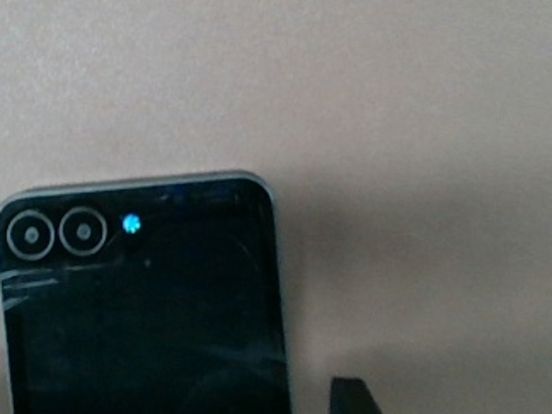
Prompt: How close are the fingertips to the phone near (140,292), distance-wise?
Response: 2.5cm.

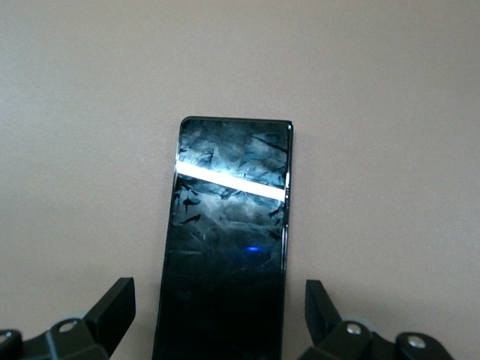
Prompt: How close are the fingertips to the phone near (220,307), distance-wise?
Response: 1.1cm.

